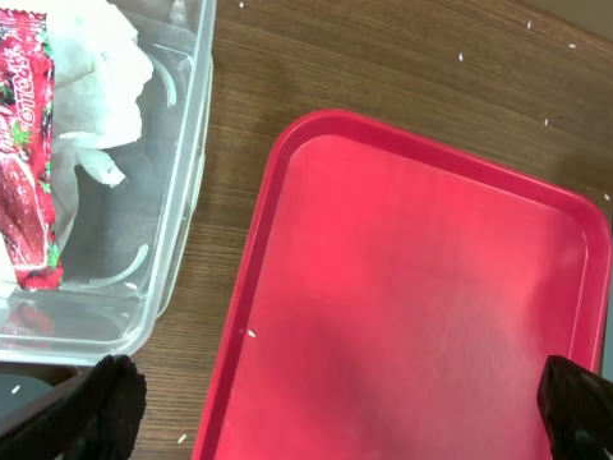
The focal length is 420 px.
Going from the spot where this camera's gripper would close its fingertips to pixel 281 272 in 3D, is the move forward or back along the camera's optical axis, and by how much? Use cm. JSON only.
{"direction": "forward", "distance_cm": 18.9}

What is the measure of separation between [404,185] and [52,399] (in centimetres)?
26.6

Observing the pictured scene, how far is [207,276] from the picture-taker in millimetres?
277

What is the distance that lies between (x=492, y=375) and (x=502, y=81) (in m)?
0.240

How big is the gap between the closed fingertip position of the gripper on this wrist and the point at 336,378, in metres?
0.206

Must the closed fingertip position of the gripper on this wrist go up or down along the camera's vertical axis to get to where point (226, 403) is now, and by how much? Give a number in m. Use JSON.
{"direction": "down", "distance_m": 0.078}

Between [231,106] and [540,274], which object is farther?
[540,274]

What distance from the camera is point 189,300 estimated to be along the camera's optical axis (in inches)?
10.77

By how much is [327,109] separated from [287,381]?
19.2cm

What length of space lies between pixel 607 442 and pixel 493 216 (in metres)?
0.276

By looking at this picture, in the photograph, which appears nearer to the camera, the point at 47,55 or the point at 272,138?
the point at 47,55

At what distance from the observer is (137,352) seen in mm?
265

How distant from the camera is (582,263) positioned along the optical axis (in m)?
0.338

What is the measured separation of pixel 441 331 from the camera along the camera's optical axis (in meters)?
0.307

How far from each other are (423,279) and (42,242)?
0.240 m

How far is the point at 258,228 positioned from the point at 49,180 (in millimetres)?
114

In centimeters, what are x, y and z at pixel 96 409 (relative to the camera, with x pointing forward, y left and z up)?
(8.2, 4.0, -3.4)

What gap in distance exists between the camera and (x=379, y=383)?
0.295 metres

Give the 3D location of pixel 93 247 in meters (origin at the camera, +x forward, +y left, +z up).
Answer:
(0.260, 0.127, -0.010)

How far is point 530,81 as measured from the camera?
33.8 centimetres

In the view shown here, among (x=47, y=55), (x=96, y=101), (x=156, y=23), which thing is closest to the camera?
(x=47, y=55)

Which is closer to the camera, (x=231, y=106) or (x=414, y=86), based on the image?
(x=231, y=106)

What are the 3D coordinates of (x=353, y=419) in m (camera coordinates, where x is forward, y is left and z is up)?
(0.289, -0.033, -0.134)

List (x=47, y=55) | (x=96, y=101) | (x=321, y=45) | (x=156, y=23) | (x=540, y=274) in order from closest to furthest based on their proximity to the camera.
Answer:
(x=47, y=55) < (x=96, y=101) < (x=156, y=23) < (x=321, y=45) < (x=540, y=274)

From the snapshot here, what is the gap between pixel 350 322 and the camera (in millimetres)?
292

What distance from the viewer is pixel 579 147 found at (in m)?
0.346

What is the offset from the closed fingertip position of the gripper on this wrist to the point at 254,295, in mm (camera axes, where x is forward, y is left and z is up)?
(185, 41, -10)
